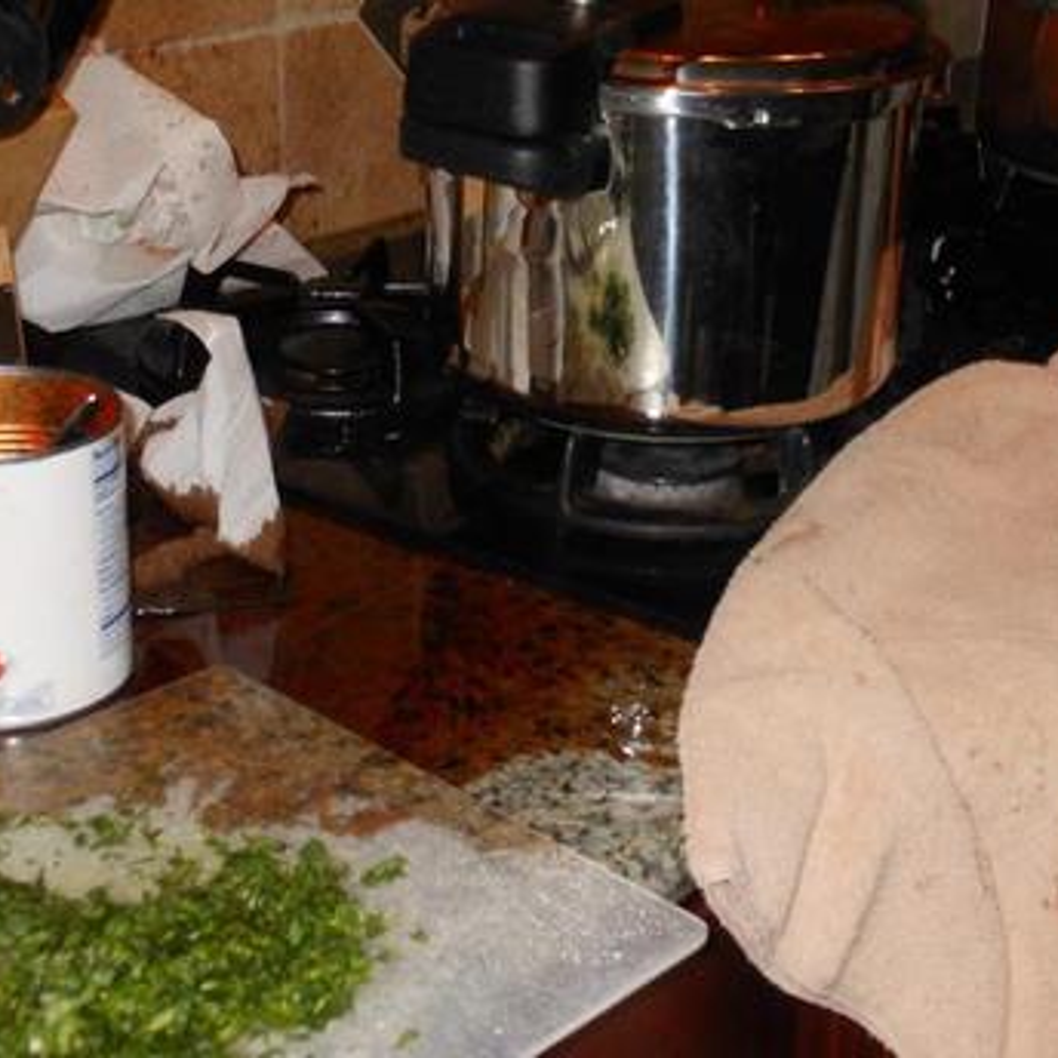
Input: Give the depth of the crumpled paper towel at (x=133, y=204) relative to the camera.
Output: 139.7 centimetres
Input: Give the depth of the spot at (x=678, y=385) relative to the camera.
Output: 124.1 centimetres
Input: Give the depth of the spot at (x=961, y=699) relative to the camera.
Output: 103.4 centimetres
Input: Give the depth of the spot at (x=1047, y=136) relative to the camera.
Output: 154.2 centimetres
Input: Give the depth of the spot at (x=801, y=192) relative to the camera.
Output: 122.0 centimetres
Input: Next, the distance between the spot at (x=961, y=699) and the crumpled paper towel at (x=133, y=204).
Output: 52.6 centimetres
